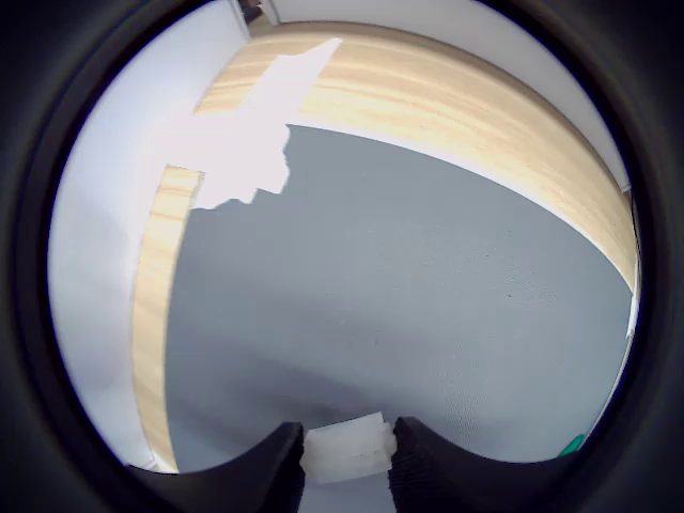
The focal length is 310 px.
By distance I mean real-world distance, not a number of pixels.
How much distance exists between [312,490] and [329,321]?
0.096 metres

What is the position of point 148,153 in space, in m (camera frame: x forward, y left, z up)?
(0.101, 0.098, 0.055)

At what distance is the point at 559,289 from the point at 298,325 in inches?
4.75

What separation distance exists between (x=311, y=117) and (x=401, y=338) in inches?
3.89

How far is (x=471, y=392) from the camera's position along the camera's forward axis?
104mm

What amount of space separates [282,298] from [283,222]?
29 millimetres

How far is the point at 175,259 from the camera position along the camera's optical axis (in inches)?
4.62

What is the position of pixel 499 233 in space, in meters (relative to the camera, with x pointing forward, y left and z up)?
(0.108, -0.063, 0.013)

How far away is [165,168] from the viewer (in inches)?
4.78

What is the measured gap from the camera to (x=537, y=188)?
108 millimetres

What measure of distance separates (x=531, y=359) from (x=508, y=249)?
5.4 centimetres

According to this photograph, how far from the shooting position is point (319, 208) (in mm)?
114

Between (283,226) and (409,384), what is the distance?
0.078m

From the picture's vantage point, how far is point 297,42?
12.4 cm

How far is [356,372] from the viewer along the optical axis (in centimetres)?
10.9

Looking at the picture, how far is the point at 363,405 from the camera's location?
107 mm

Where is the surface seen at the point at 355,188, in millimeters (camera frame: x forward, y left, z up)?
(113, -4, 29)

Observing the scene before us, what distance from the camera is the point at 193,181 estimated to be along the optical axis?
0.391ft
